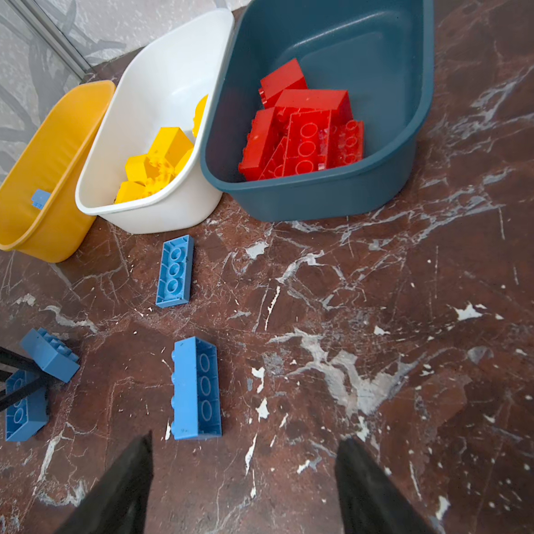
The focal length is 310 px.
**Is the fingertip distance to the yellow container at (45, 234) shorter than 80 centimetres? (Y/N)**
Y

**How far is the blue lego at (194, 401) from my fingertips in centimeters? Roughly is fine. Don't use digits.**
Twelve centimetres

